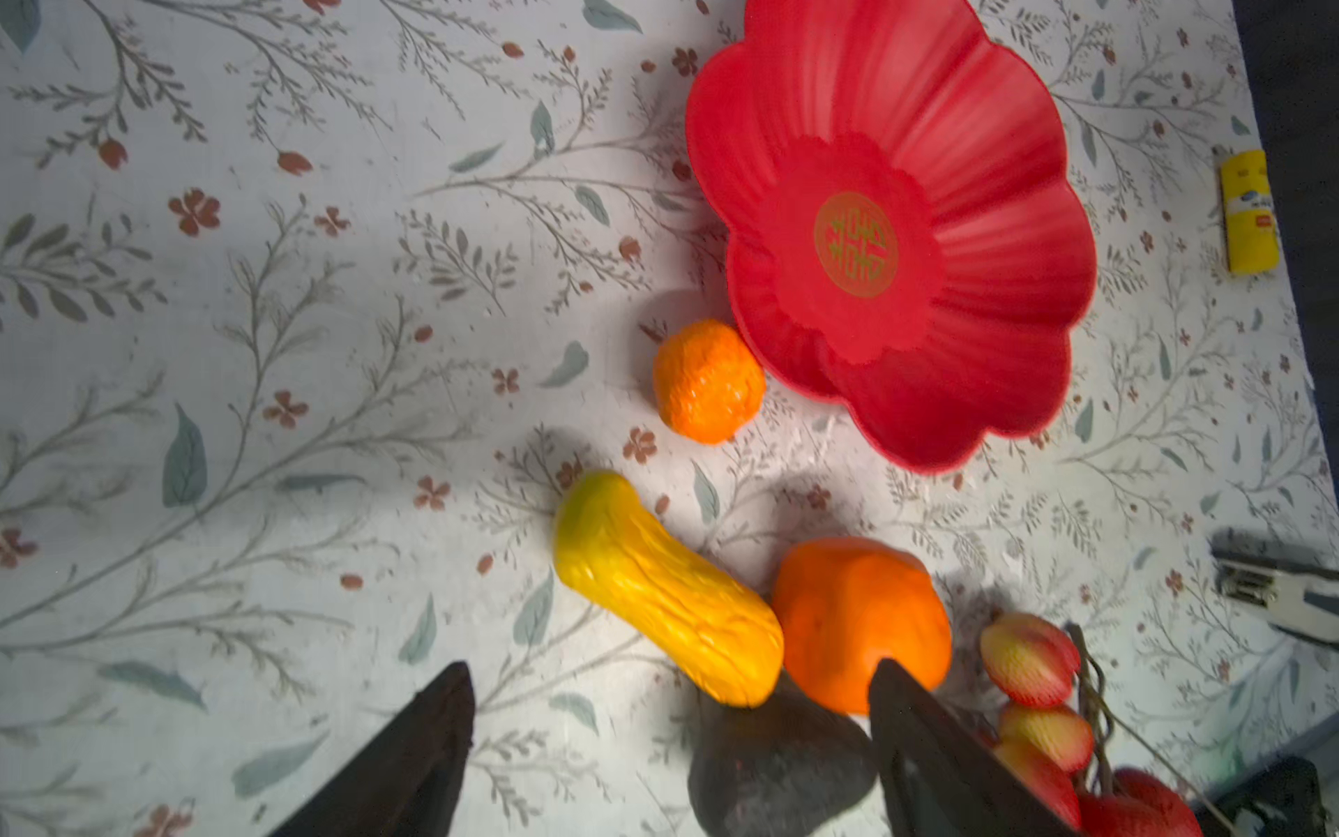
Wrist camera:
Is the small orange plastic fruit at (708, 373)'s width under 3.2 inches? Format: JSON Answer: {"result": true}
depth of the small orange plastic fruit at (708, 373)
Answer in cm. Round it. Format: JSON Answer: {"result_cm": 20}
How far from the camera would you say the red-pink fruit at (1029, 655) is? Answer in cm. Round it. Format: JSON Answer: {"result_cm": 23}
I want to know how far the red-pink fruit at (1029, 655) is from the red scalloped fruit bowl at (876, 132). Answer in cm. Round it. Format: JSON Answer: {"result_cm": 29}
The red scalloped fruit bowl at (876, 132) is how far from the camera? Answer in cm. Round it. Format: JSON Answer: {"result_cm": 29}
